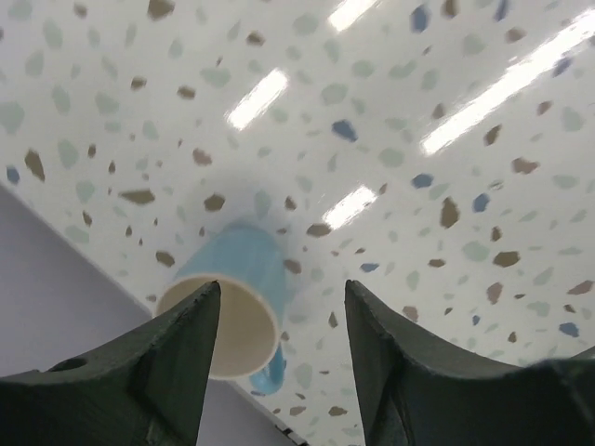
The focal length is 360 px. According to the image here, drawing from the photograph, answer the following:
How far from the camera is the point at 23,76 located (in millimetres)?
279

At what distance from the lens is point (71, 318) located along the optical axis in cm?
33.2

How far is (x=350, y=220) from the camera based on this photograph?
11.96 inches

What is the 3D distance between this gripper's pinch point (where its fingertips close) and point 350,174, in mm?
161

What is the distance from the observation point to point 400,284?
323 mm

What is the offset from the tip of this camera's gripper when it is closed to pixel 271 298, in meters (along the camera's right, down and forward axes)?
(-0.012, 0.022, 0.083)

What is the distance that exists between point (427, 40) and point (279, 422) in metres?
0.41

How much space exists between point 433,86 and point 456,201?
0.297 ft

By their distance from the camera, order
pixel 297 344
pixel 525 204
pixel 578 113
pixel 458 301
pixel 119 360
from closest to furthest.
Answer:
1. pixel 119 360
2. pixel 578 113
3. pixel 525 204
4. pixel 458 301
5. pixel 297 344

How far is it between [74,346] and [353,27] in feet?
1.14

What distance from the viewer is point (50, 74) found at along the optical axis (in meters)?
0.28

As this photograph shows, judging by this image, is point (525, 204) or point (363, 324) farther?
point (525, 204)

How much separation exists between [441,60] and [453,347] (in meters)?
0.23

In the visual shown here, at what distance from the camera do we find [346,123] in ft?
0.90

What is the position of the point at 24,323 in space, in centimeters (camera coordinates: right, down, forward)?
(-23.3, 8.2, 29.9)

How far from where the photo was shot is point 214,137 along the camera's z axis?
0.937ft

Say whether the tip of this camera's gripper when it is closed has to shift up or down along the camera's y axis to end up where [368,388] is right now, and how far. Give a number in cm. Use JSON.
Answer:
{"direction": "down", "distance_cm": 2.3}

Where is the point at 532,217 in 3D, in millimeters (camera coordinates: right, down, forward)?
(185, -7, 290)

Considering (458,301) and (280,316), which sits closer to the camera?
(280,316)

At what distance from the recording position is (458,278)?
1.036 feet

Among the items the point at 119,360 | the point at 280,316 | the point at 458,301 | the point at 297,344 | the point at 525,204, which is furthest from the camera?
the point at 297,344

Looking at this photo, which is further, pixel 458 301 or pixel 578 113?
pixel 458 301

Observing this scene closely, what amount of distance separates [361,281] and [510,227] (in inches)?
5.17

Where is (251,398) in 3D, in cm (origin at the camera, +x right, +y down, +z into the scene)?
(-5.8, 19.2, 40.2)

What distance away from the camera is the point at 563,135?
0.27 metres

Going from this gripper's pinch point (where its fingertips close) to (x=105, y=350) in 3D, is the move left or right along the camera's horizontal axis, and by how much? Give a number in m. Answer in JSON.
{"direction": "left", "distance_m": 0.037}

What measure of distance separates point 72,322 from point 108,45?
0.24 meters
